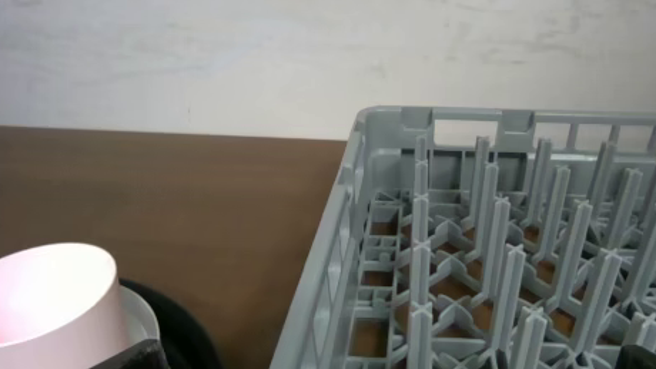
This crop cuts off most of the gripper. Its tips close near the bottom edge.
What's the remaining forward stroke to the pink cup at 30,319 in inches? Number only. 5.2
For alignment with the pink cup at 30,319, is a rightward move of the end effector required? No.
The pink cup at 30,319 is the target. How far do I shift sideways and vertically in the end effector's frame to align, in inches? 8.0 left, 3.9 down
